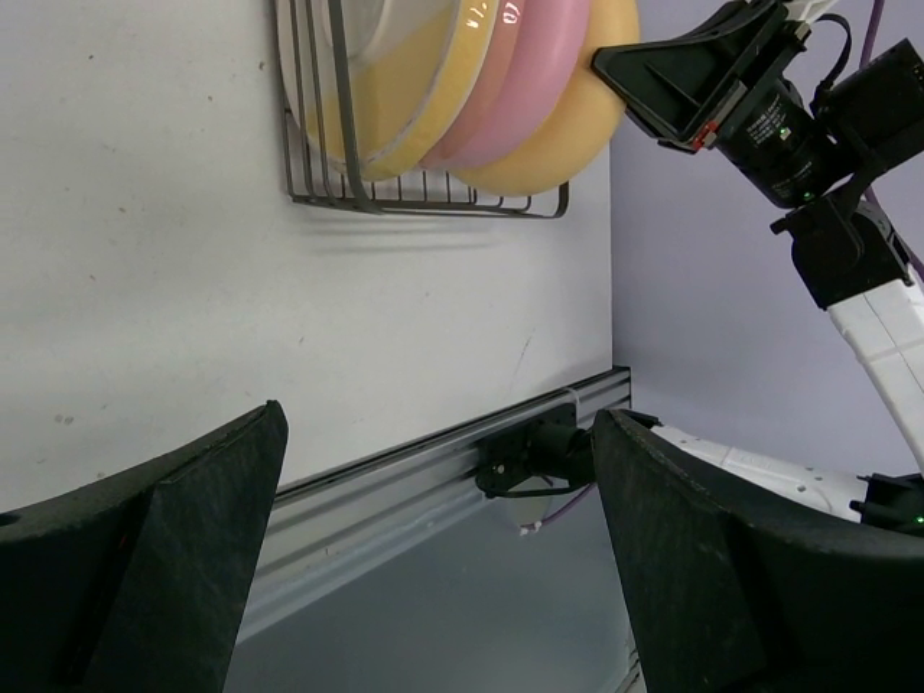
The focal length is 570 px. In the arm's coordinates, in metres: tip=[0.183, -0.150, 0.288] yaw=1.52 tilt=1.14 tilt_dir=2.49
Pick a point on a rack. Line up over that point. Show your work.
Rack: pixel (448, 195)
Where the gripper would land: (81, 364)
Error right in the picture: about 0.306 m
Error up in the picture: about 0.152 m
Picture right, in the arm's axes = (cos(yaw), sin(yaw)) = (cos(1.52), sin(1.52)) = (0.051, 0.999)
Picture up, in the arm's axes = (-sin(yaw), cos(yaw)) = (-0.999, 0.051)
Move = error right * picture right + error up * picture up = 0.306 * (0.051, 0.999) + 0.152 * (-0.999, 0.051) = (-0.136, 0.313) m
Goal = tip + move = (0.183, -0.150) + (-0.136, 0.313) = (0.047, 0.163) m
Distance to move = sqrt((-0.136)^2 + 0.313^2) = 0.341 m
Lined up before the move (within 0.02 m)? 0.341 >= 0.02, so no
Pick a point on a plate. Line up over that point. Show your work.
Plate: pixel (415, 51)
Where the gripper would land: (81, 364)
Error right in the picture: about 0.093 m
Error up in the picture: about 0.161 m
Picture right, in the arm's axes = (cos(yaw), sin(yaw)) = (cos(1.52), sin(1.52)) = (0.051, 0.999)
Picture up, in the arm's axes = (-sin(yaw), cos(yaw)) = (-0.999, 0.051)
Move = error right * picture right + error up * picture up = 0.093 * (0.051, 0.999) + 0.161 * (-0.999, 0.051) = (-0.156, 0.101) m
Goal = tip + move = (0.183, -0.150) + (-0.156, 0.101) = (0.027, -0.049) m
Distance to move = sqrt((-0.156)^2 + 0.101^2) = 0.186 m
Lined up before the move (within 0.02 m)? 0.186 >= 0.02, so no
